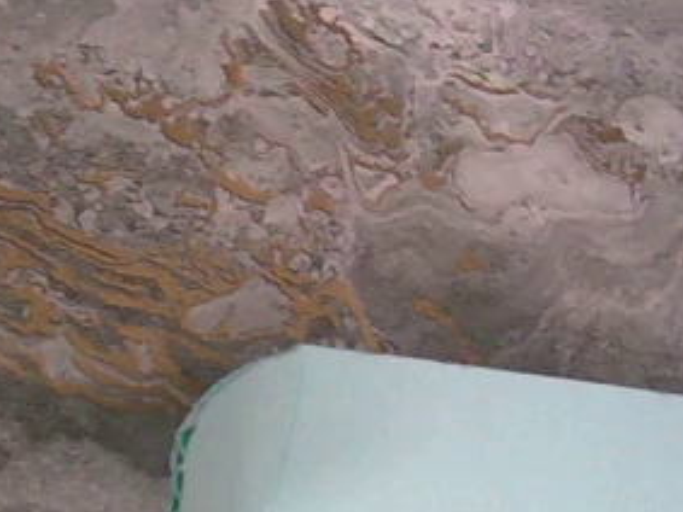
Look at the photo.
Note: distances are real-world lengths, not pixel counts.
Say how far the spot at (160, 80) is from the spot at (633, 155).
Approx. 9.2 centimeters.

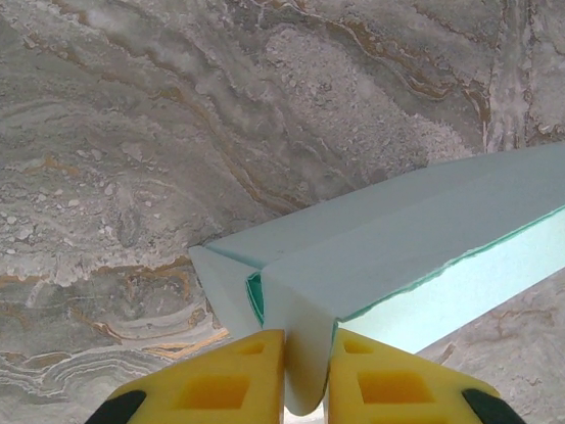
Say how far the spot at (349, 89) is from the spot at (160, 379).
Approx. 20.3 centimeters.

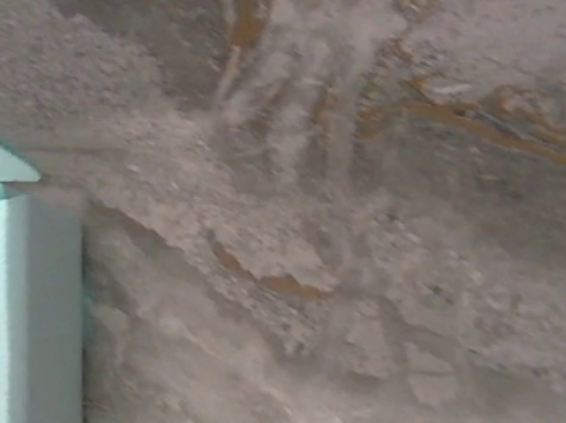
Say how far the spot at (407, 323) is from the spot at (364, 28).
Approx. 8.4 centimeters.

